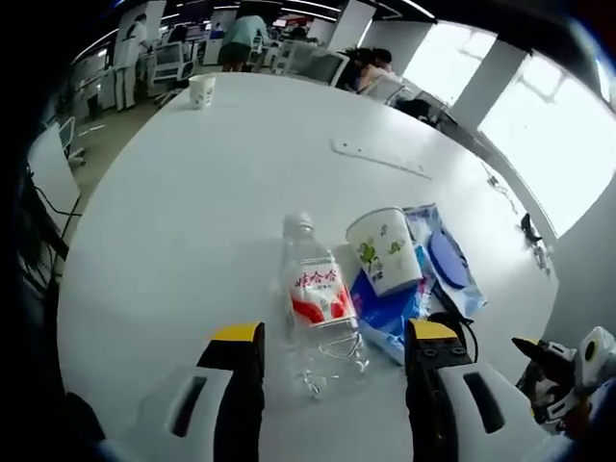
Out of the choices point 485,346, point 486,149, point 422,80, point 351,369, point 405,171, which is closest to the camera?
point 351,369

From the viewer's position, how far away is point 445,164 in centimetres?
61.5

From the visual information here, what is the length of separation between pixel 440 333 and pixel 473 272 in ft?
1.126

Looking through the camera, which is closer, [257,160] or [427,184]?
[257,160]

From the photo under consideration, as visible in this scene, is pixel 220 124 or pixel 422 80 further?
pixel 422 80

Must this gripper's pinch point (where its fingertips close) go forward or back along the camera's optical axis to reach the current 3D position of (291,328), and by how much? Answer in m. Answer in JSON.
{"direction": "forward", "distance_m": 0.055}

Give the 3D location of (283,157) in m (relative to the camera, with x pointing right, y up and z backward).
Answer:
(-0.074, 0.134, -0.318)

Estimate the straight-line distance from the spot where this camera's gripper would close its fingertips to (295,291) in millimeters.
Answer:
38

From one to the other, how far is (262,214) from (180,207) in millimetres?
110

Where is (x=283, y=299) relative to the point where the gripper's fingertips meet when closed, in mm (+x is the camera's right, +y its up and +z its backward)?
(-42, -11, -68)

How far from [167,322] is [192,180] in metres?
0.191

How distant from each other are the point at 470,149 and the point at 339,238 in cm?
244.6

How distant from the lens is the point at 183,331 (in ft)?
0.453

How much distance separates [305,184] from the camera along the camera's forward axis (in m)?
0.296

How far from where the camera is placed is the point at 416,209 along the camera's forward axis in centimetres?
32.4

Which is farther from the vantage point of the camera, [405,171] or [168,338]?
[405,171]

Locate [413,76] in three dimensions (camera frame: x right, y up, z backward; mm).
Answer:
(1633, 3080, -2737)

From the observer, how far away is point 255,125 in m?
0.354

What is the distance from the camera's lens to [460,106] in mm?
2035

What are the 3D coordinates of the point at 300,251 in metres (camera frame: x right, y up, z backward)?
(-0.023, -0.012, -0.175)

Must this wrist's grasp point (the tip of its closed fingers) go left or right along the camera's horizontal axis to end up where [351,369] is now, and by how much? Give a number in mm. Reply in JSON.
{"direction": "right", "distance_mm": 26}

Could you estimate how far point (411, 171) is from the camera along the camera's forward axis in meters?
0.452

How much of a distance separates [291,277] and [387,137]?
0.539 meters

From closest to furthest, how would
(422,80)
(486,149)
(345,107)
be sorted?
(345,107) < (486,149) < (422,80)

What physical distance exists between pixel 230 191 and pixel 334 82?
160.4 centimetres

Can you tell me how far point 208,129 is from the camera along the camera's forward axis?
1.002 ft

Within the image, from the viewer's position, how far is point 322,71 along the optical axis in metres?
1.212
